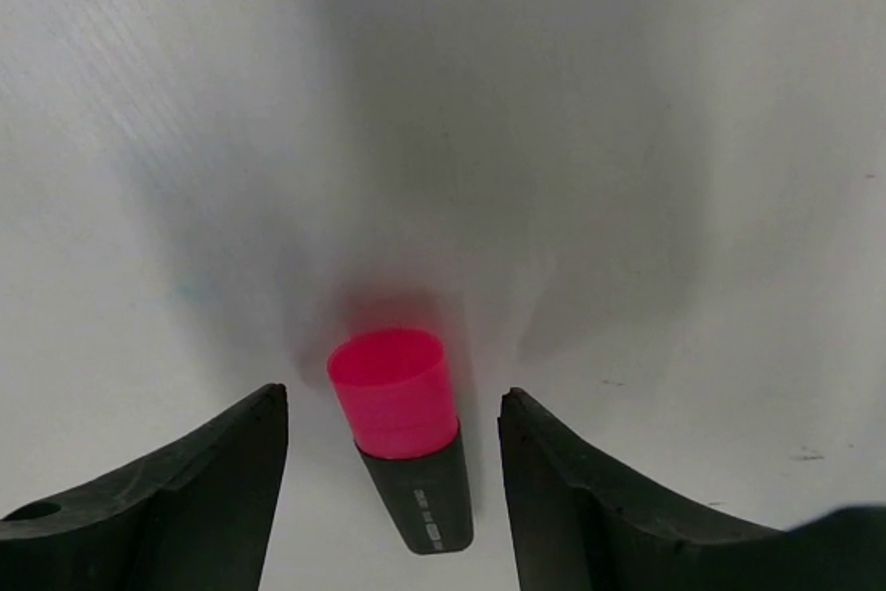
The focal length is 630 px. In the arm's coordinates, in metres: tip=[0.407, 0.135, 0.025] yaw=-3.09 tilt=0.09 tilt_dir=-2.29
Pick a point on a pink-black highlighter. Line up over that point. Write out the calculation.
Pink-black highlighter: at (389, 373)
Spot straight below the gripper: (390, 397)
Error right in the picture ≈ 0.000 m
Error up in the picture ≈ 0.013 m
Picture right, in the arm's axes = (cos(yaw), sin(yaw)) = (cos(-3.09), sin(-3.09)) = (-0.999, -0.052)
Picture up, in the arm's axes = (-sin(yaw), cos(yaw)) = (0.052, -0.999)
Move = error right · picture right + error up · picture up = 0.000 · (-0.999, -0.052) + 0.013 · (0.052, -0.999) = (0.001, -0.013) m
Target = tip + move = (0.407, 0.135) + (0.001, -0.013) = (0.408, 0.122) m
Length of the move = √(0.001² + (-0.013)²) = 0.013 m
Lined up to begin with (within 0.02 m)? 0.013 < 0.02, so yes
